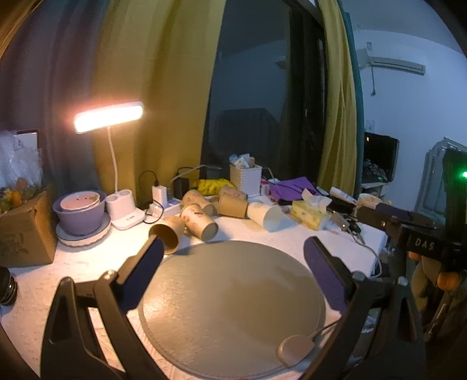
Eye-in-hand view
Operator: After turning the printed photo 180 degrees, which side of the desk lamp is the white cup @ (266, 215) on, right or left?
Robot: Left.
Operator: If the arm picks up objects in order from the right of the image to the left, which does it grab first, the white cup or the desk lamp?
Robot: The white cup.
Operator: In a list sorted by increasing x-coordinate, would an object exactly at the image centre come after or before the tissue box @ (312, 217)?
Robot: Before.
